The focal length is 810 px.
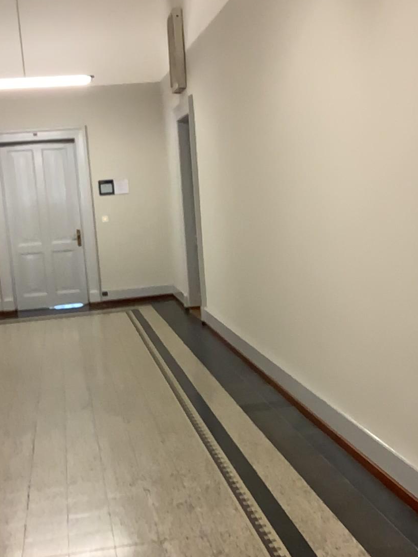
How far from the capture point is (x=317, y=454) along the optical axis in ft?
15.1

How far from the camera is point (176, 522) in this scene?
372 centimetres

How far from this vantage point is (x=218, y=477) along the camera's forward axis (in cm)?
427

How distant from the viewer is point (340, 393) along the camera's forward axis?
4711mm

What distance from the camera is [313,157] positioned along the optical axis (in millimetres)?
4835

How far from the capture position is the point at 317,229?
16.0 ft

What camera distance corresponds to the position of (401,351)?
12.4 ft

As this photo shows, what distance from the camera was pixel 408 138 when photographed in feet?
11.6
